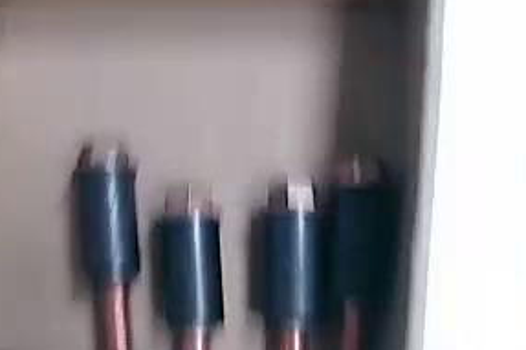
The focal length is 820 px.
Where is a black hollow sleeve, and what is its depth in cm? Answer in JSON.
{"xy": [187, 239], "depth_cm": 25.2}
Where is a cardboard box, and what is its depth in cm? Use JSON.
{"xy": [252, 43], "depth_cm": 28.6}
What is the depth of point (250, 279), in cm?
26.8
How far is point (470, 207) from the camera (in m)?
0.265
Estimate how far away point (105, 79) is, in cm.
29.1
